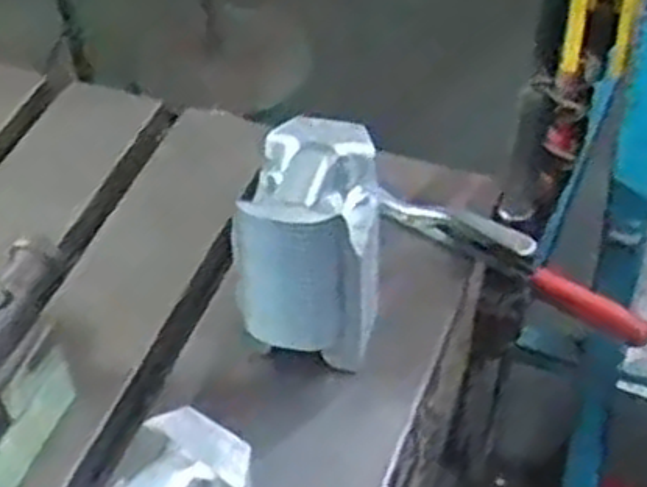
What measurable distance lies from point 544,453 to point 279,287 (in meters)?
1.143

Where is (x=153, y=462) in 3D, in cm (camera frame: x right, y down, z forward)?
(-9.4, 12.2, 59.9)

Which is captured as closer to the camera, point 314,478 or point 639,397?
point 314,478

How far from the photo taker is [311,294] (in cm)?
68.0

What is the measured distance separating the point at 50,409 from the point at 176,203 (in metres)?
0.203

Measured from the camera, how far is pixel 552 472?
1.738 metres

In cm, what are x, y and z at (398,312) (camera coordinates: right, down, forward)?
(5.0, 4.6, 71.4)

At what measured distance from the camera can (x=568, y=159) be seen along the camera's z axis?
1.001 meters

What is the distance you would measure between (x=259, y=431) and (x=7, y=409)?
0.516 feet

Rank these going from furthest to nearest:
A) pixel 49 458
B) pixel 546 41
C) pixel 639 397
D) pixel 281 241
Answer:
1. pixel 639 397
2. pixel 546 41
3. pixel 49 458
4. pixel 281 241

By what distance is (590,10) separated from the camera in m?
0.857

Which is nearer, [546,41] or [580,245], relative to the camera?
[546,41]

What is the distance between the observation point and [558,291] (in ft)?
2.491

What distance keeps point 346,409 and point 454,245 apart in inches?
6.71

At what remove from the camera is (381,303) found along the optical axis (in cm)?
71.6

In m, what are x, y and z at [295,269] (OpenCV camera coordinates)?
(-0.017, 0.016, 0.669)

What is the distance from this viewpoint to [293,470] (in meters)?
0.687

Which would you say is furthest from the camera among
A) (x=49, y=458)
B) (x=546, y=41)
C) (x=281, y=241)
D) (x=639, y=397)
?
(x=639, y=397)

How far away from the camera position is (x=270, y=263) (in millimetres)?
669

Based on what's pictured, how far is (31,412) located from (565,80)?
0.524m

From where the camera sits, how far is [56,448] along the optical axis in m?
0.733

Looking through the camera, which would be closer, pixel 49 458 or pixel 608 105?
pixel 49 458

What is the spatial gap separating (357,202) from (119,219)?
0.198m
